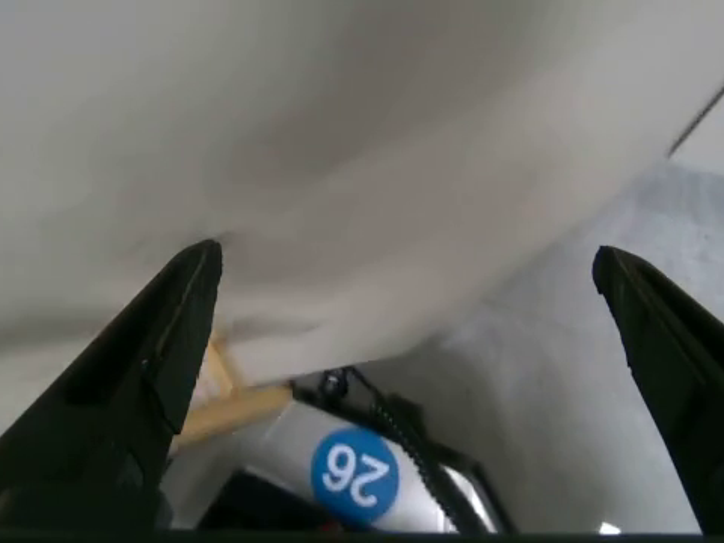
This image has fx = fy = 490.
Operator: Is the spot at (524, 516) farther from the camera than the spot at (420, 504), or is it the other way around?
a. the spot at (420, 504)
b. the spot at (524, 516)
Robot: b
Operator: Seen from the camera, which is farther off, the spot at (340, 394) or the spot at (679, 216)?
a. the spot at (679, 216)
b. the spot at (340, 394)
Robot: a
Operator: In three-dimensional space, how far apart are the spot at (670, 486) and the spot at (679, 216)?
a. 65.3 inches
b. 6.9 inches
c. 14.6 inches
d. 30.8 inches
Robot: c
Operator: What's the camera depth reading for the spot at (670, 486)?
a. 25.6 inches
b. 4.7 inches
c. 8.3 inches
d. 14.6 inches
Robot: a
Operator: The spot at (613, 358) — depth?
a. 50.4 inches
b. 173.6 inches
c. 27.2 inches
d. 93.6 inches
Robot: c
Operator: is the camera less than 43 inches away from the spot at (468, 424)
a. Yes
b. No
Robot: a
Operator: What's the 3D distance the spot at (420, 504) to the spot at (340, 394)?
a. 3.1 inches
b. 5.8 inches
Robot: b
